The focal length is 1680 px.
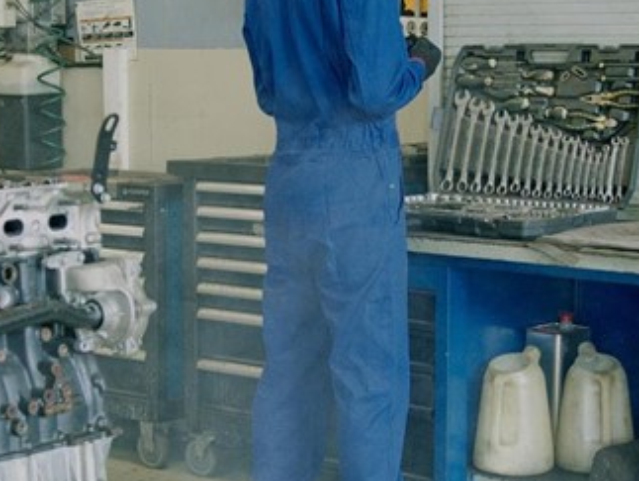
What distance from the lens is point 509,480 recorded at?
3.75 m

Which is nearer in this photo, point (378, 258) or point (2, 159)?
point (378, 258)

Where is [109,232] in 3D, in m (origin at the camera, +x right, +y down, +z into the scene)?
(-0.63, -0.02, 4.99)

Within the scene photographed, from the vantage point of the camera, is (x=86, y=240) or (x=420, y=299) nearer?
(x=86, y=240)

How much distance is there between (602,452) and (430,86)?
1.16m

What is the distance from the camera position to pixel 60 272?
277 cm

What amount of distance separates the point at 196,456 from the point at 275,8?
1725 millimetres

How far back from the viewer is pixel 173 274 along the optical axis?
192 inches

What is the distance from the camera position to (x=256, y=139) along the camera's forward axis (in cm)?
516

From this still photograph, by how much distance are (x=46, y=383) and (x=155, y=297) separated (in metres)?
2.12

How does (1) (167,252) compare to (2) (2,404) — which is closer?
(2) (2,404)

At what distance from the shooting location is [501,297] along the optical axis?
3879 millimetres

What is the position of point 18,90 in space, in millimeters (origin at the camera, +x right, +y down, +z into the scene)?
(-1009, -504, 5595)

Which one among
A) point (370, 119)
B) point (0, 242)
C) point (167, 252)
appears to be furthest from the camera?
point (167, 252)

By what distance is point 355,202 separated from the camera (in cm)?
350

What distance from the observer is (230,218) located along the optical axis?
4.64 m

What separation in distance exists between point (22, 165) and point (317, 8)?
92.2 inches

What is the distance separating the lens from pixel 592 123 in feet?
13.1

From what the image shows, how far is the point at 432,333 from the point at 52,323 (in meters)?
1.21

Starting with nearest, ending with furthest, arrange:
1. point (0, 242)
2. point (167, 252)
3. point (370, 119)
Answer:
point (0, 242)
point (370, 119)
point (167, 252)

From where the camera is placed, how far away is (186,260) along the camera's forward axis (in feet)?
15.8

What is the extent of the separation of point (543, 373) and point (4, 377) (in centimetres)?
154

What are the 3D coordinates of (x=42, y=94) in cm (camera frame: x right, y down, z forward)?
(-94, -50, 565)
